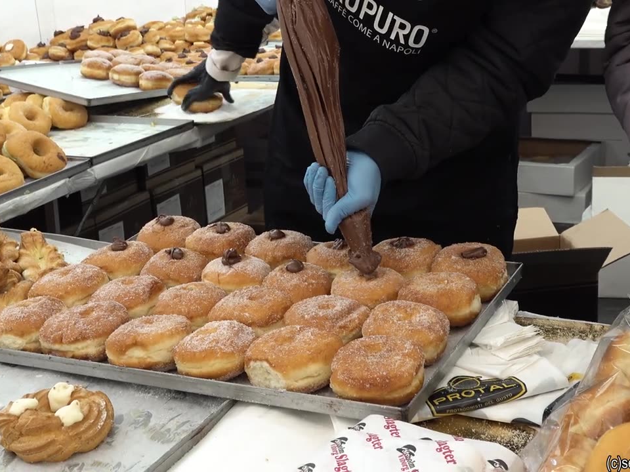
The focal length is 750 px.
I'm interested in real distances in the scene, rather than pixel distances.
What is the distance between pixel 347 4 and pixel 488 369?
1098 millimetres

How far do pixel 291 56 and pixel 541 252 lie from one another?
4.49 feet

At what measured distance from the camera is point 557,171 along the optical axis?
183 inches

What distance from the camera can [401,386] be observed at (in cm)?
141

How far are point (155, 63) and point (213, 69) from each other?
1.35 m

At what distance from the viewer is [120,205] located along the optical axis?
382cm

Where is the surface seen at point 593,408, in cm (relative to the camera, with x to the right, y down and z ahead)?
(39, 24, 105)

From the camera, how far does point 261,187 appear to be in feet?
16.2

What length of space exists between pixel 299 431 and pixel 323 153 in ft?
2.15

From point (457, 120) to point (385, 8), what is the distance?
0.37 metres

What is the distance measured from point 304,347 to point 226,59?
2122 millimetres

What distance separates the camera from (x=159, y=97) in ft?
13.9

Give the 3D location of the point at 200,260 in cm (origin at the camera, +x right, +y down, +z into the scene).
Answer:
(-31, 7, 205)

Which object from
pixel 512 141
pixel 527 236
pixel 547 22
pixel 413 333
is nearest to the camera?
pixel 413 333

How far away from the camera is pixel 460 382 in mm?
1497

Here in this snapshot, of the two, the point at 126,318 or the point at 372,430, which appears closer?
the point at 372,430

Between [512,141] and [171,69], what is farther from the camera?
[171,69]

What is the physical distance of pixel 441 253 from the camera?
1.98m

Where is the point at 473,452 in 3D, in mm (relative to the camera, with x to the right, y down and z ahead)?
(241, 329, 1140)

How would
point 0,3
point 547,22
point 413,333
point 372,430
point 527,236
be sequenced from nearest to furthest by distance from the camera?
point 372,430, point 413,333, point 547,22, point 527,236, point 0,3

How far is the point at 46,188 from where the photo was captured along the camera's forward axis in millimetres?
2956

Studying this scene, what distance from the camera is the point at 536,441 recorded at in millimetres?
1060
